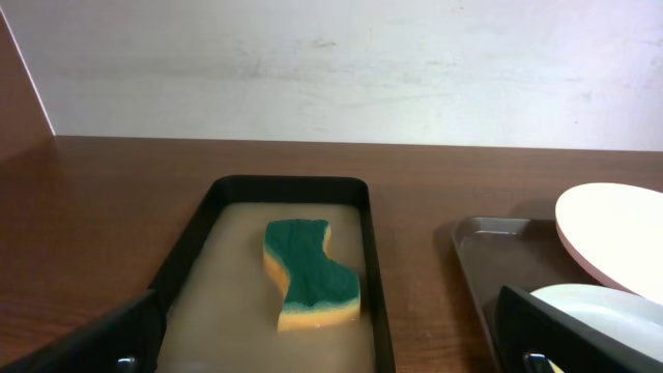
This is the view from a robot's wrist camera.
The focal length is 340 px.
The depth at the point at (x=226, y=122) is 62.1 centimetres.
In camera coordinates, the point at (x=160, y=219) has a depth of 41.5 centimetres.
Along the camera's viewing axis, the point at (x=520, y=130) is 60.5 centimetres out.
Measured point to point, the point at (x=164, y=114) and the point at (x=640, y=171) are 82.7 centimetres apart.
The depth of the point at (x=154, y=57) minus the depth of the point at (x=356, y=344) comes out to 30.1 centimetres.
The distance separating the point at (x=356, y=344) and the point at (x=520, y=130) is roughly 52.1 centimetres.
